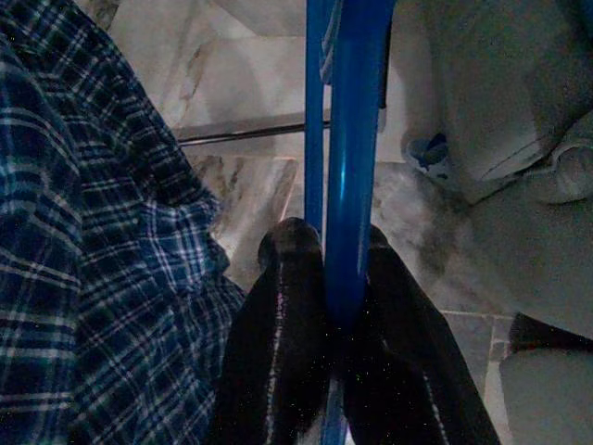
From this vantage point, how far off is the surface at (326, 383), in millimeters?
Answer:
60 mm
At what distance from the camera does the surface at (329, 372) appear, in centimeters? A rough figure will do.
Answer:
6 cm
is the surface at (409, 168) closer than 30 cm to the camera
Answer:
no
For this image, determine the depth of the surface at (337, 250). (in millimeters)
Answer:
64 mm
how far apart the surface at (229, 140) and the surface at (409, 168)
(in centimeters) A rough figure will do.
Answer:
39 cm
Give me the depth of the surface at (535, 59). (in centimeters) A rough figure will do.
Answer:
38 cm
